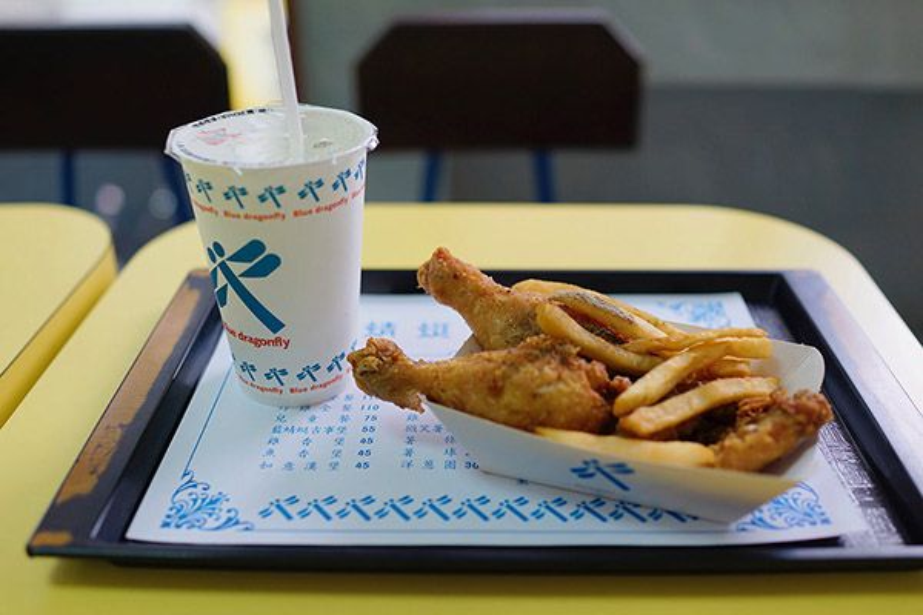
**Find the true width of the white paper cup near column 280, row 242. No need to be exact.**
80 mm

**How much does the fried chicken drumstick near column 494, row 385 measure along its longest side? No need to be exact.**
120 mm

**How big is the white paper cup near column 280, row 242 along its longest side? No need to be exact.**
153 mm

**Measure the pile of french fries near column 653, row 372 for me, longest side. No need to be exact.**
137 mm

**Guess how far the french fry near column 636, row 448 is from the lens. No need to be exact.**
680 mm

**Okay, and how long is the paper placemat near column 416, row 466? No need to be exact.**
328 mm

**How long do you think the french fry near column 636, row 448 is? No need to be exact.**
82 mm

